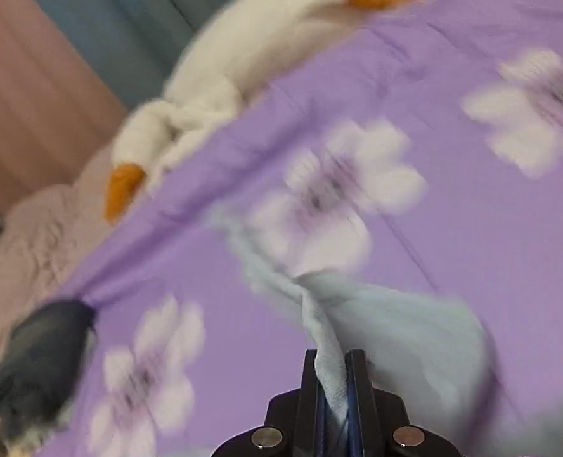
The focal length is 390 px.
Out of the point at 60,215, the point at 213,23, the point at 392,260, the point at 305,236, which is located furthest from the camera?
the point at 60,215

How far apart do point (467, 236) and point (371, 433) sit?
239mm

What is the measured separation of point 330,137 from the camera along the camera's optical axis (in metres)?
0.519

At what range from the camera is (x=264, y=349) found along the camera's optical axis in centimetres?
33.6

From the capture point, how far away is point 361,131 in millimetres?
483

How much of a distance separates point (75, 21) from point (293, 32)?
3.165ft

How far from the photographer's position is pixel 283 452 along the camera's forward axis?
0.072 metres

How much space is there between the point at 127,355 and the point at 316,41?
24.39 inches

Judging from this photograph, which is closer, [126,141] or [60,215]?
[126,141]

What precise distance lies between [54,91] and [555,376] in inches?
62.80

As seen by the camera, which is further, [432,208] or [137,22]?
[137,22]

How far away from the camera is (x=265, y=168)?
57.6 centimetres

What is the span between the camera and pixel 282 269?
0.400 m

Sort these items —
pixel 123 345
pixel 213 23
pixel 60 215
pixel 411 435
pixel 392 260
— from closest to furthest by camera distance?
pixel 411 435
pixel 392 260
pixel 123 345
pixel 213 23
pixel 60 215

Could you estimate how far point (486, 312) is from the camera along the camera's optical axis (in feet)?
0.736

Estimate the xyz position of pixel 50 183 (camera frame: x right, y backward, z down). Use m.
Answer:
(-0.946, -1.390, -0.198)

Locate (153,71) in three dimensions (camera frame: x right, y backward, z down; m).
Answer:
(-0.453, -1.232, -0.545)

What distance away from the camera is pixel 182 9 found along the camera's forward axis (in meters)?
1.129

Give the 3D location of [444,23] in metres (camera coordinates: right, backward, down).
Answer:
(0.231, -0.494, -0.315)

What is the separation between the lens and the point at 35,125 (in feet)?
4.192

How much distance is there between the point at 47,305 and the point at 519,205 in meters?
0.699

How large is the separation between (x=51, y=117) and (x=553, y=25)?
5.055 ft

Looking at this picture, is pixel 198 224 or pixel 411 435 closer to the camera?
pixel 411 435
